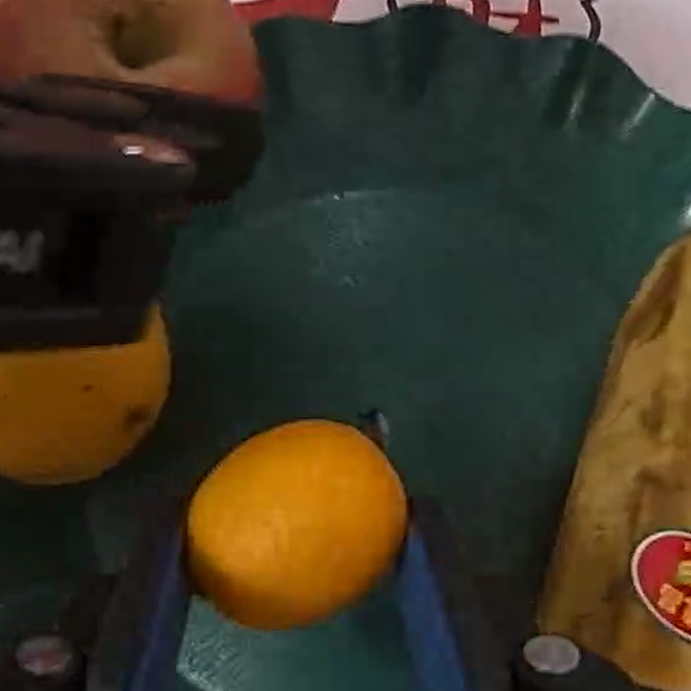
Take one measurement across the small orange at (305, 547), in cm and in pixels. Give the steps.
Physical span ≈ 3.0 cm
Edge pixels: (250, 438), (336, 609)
Apparent span = √((336 − 250)² + (609 − 438)²) = 191 px
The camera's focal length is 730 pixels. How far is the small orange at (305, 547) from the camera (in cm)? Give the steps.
Depth = focal length × physical span / apparent span = 730 × 3.0 / 191 = 11.5 cm
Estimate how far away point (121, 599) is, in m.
0.090
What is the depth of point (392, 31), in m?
0.196
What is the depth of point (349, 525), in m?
0.108
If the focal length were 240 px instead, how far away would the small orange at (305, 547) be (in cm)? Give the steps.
Depth = focal length × physical span / apparent span = 240 × 3.0 / 191 = 3.8 cm
